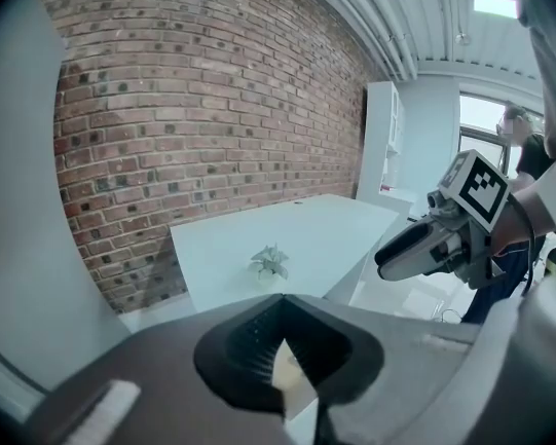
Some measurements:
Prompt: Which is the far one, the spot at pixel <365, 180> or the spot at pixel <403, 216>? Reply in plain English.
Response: It's the spot at pixel <365, 180>.

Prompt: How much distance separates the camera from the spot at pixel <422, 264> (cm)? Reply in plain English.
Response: It's about 14.1 cm away.

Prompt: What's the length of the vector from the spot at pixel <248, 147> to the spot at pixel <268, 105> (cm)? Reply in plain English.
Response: Roughly 25.9 cm in a straight line.

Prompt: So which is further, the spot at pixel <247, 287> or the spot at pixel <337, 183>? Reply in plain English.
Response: The spot at pixel <337, 183> is further away.

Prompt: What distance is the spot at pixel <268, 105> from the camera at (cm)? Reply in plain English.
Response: Somewhere near 69.1 cm.

